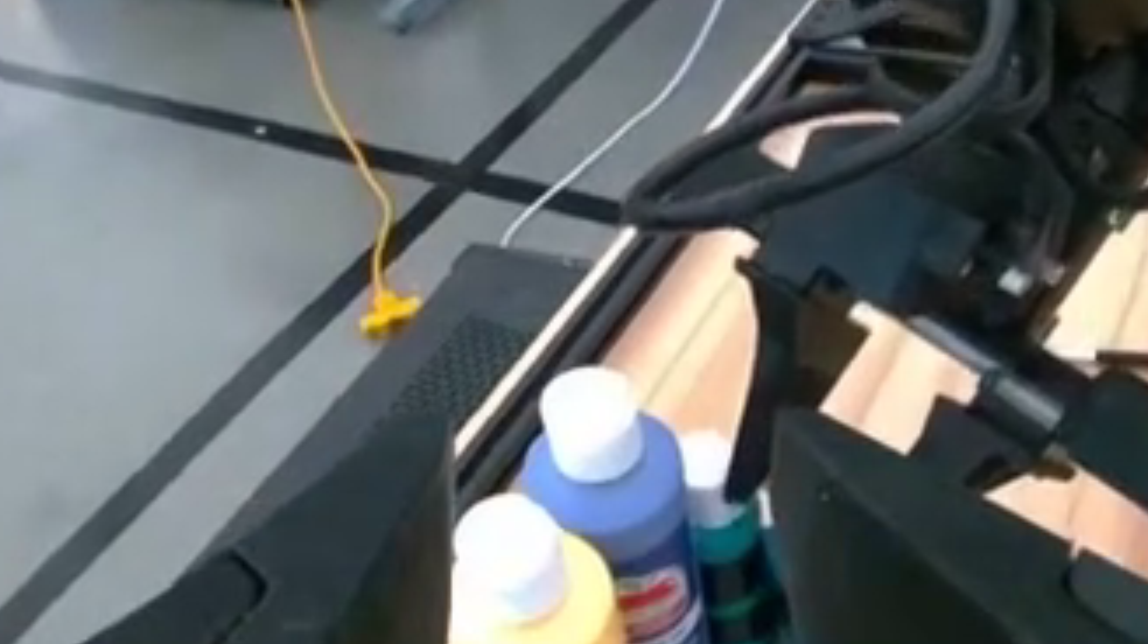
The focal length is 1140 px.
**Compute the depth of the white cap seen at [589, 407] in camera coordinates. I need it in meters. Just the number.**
0.324

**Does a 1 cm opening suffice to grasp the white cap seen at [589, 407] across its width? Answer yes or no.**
No

